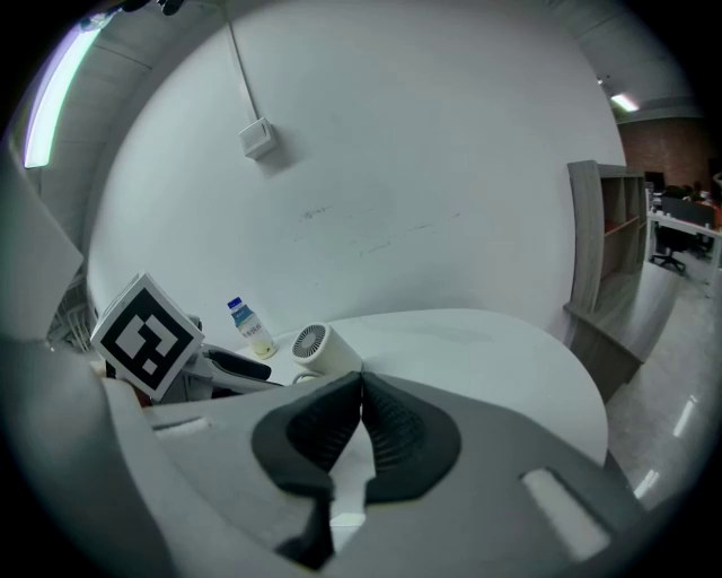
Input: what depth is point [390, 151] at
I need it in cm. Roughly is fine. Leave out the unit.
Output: 38
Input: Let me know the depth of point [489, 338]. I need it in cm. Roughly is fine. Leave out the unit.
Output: 26
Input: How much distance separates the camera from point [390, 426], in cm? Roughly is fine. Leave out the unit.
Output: 7
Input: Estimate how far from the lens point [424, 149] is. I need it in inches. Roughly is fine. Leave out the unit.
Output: 15
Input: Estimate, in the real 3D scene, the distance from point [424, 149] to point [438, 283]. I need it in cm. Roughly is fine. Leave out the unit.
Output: 39
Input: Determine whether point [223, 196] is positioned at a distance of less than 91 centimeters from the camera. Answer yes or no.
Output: yes
